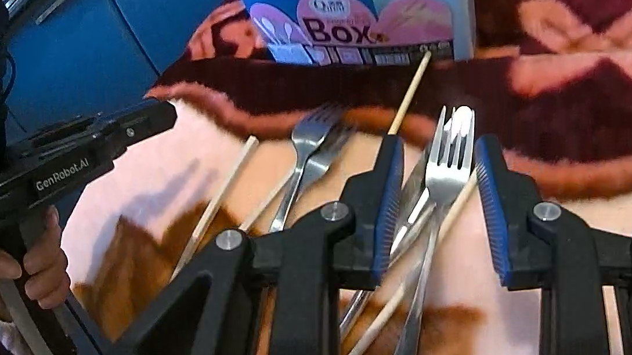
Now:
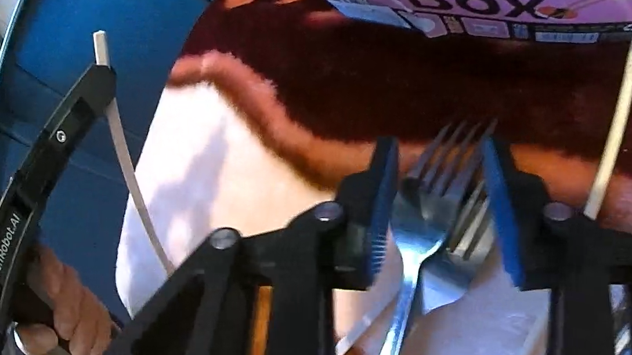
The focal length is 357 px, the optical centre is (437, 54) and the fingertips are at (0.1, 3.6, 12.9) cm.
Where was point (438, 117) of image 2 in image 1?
[322, 101]
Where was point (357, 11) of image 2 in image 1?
[284, 53]
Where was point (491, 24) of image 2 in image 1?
[351, 52]
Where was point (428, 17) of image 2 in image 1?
[320, 49]
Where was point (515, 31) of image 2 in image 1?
[364, 56]
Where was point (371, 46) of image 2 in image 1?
[289, 75]
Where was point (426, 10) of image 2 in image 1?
[319, 43]
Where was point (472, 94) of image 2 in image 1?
[340, 89]
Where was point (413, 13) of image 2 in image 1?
[312, 47]
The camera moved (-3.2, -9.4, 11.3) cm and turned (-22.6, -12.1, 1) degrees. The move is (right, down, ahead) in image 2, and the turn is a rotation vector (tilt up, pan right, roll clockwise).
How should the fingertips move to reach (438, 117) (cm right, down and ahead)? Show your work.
Same point in image 1: (322, 101)
Lens distortion: small
With the camera's turn undone = (322, 101) rotated by (22.6, 12.1, -1) degrees = (400, -40)
Disparity in y = -40 - 117 = -157 px
Pixels from centre = -40 - 54 = -94 px
Depth = (focal length · move down - pixels from centre · move ahead) / disparity = (357 · (-9.4) - (-94) · 11.3) / (-157) = (-3355.8 - (-1062.2)) / (-157) = -2293.6 / (-157) = 14.6 cm
Right of the camera = (x - centre x) · depth / focal length = (438 - 437) · 14.6 / 357 = 0.0 cm
Down from the camera = (y - centre y) · depth / focal length = (117 - 54) · 14.6 / 357 = 2.6 cm
Offset = (right, down, depth) - fingertips = (0.0, 2.6, 14.6) - (0.1, 3.6, 12.9) = (-0.1, -1.0, 1.7) cm
Between the fingers? no
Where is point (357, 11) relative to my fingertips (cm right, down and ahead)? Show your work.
Same point in image 1: (284, 53)
Lens distortion: small
With the camera's turn undone = (284, 53) rotated by (22.6, 12.1, -1) degrees = (358, -89)
Disparity in y = -89 - 11 = -100 px
Pixels from centre = -89 - 54 = -143 px
Depth = (focal length · move down - pixels from centre · move ahead) / disparity = (357 · (-9.4) - (-143) · 11.3) / (-100) = (-3355.8 - (-1615.9)) / (-100) = -1739.9 / (-100) = 17.4 cm
Right of the camera = (x - centre x) · depth / focal length = (357 - 437) · 17.4 / 357 = -3.9 cm
Down from the camera = (y - centre y) · depth / focal length = (11 - 54) · 17.4 / 357 = -2.1 cm
Offset = (right, down, depth) - fingertips = (-3.9, -2.1, 17.4) - (0.1, 3.6, 12.9) = (-4.0, -5.7, 4.5) cm
Between the fingers? no
